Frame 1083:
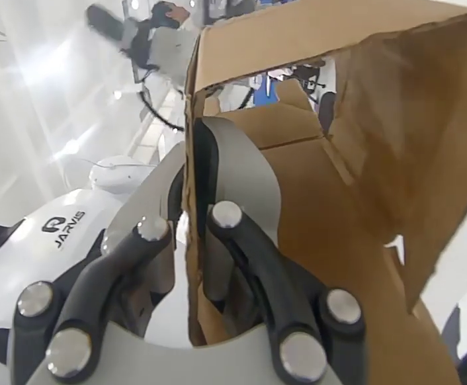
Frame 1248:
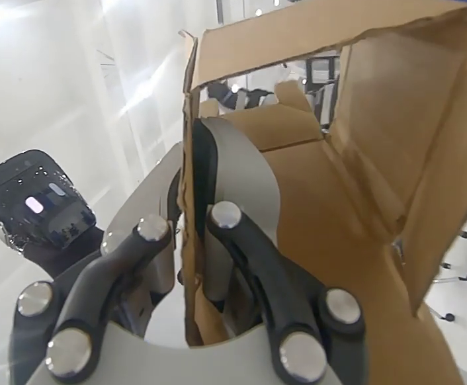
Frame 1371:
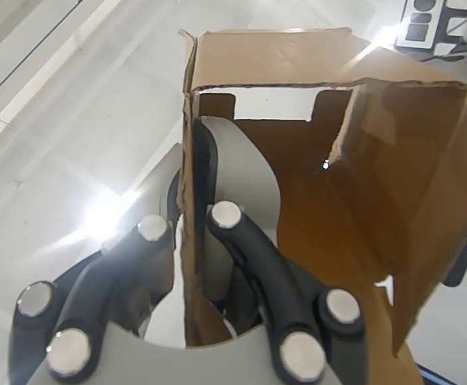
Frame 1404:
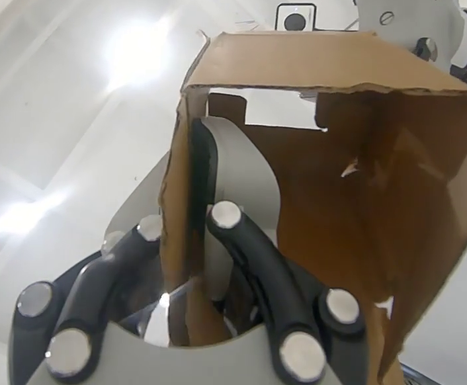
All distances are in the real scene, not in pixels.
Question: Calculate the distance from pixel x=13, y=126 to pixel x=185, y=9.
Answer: 276.7 cm

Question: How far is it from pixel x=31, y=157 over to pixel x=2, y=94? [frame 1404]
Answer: 87.0 cm

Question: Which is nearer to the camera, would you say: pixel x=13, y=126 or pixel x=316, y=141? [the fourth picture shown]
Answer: Pixel x=316, y=141

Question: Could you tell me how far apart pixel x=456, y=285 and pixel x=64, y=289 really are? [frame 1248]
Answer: 290.7 cm

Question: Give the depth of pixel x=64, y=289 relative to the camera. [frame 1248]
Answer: 7.7 cm

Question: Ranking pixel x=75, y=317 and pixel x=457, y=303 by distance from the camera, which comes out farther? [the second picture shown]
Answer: Pixel x=457, y=303

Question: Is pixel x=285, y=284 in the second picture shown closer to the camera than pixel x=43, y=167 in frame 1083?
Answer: Yes

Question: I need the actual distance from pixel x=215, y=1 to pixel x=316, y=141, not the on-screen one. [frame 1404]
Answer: 474.8 cm

